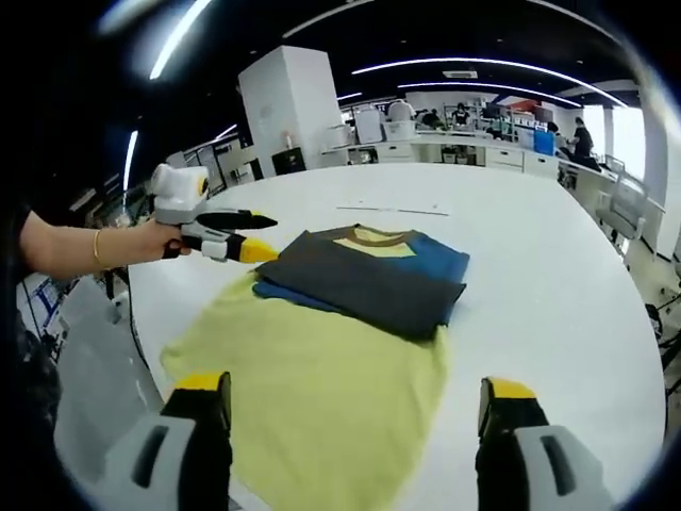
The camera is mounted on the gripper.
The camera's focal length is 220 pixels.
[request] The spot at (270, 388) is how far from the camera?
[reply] Its depth is about 20.1 cm.
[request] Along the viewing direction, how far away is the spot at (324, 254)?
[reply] 38.3 cm from the camera.
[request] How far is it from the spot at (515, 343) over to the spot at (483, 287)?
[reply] The distance is about 9.3 cm.
